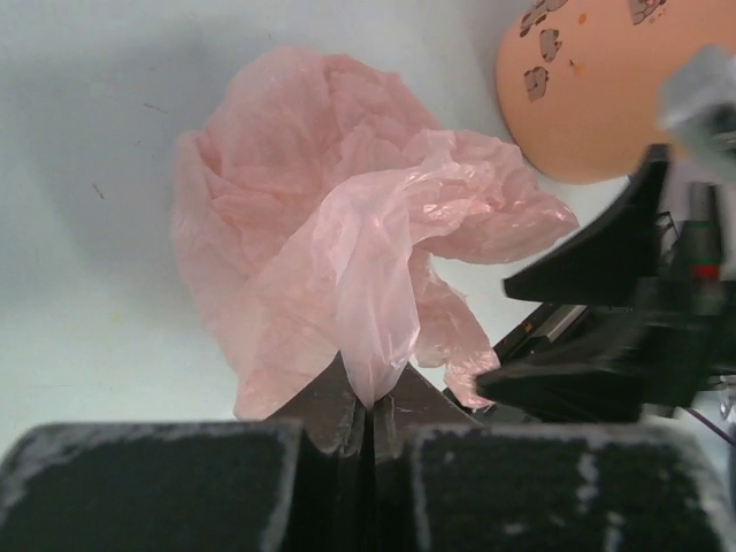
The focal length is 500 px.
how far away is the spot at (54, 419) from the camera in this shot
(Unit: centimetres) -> 25.6 cm.
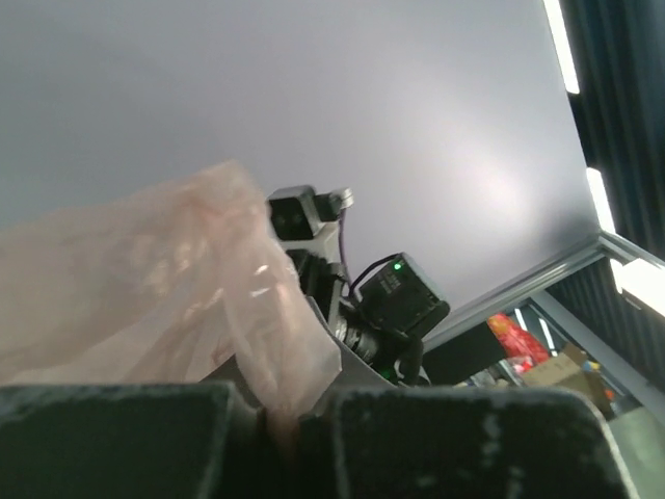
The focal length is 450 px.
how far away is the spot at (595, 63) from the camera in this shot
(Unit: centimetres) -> 241.5 cm.
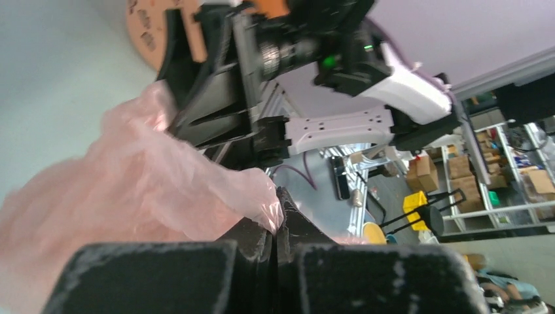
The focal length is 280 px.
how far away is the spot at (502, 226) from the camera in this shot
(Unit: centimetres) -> 340.4 cm.
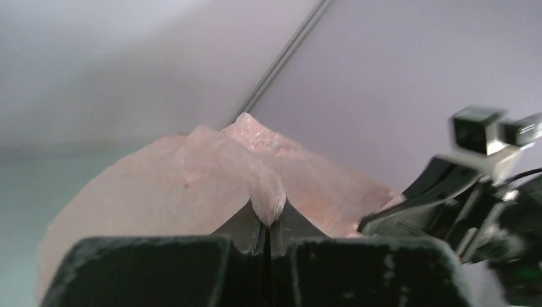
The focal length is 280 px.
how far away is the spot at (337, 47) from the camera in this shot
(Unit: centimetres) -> 81.6 cm.
